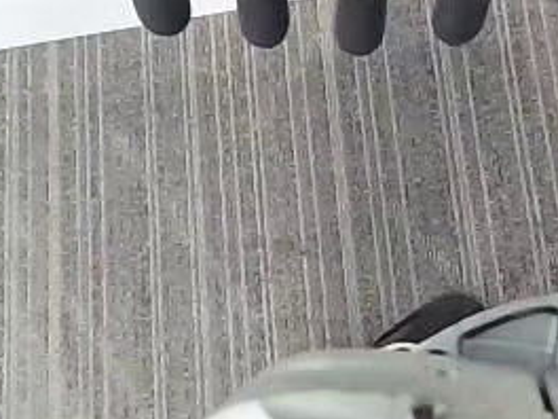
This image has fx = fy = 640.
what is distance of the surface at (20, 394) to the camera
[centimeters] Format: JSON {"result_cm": 70.8}
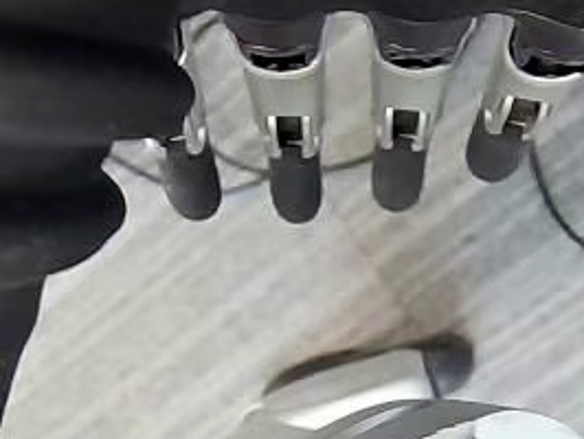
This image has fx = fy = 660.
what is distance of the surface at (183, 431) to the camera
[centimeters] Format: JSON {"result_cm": 62.5}
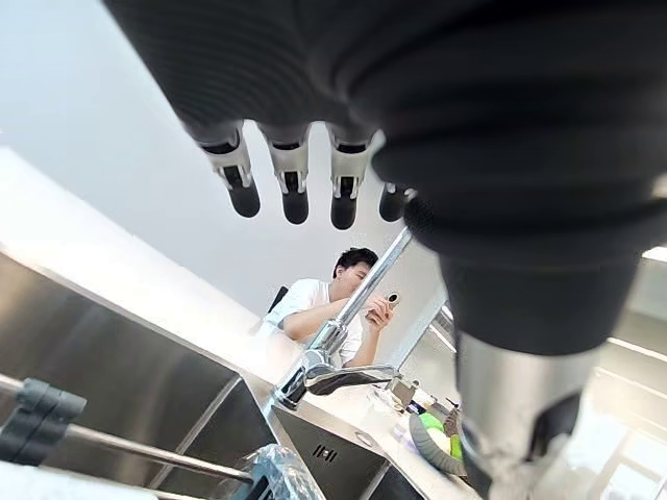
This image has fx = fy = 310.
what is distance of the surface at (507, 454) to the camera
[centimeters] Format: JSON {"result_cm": 7.7}
